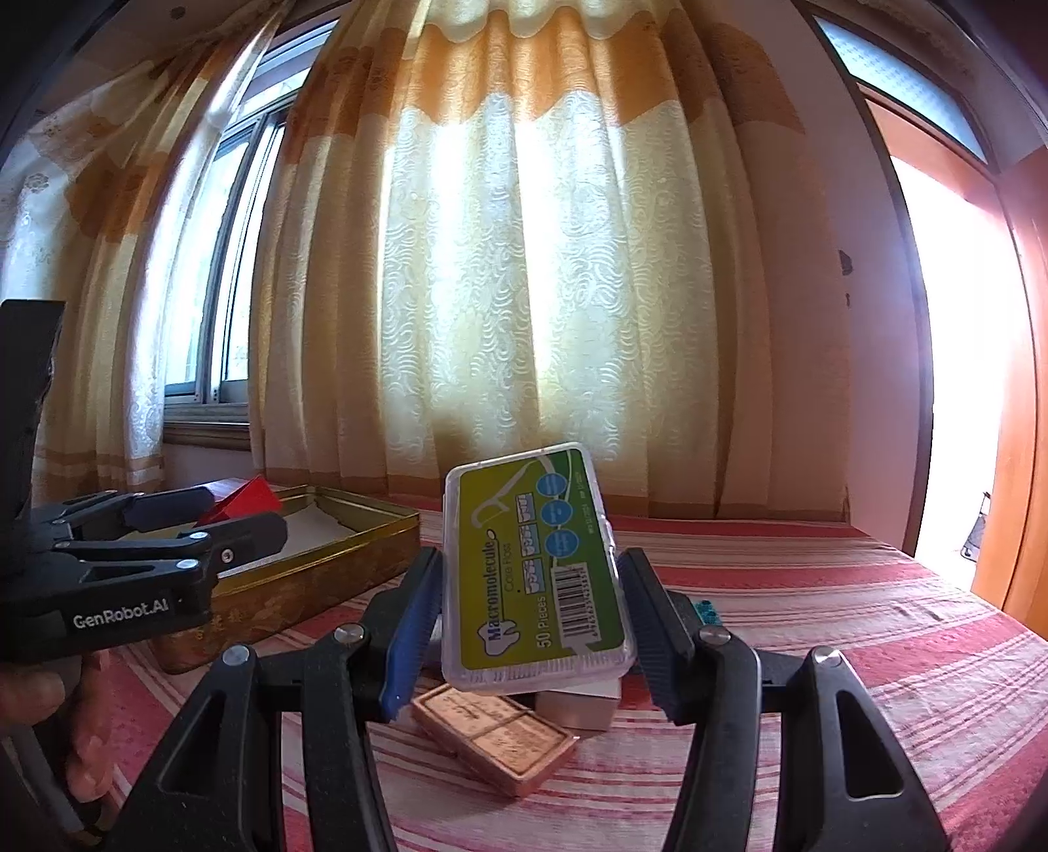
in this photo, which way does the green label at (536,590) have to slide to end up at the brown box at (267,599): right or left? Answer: Left
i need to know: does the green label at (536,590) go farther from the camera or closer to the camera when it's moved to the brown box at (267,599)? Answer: Farther
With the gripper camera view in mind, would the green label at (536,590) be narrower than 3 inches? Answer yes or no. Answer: Yes
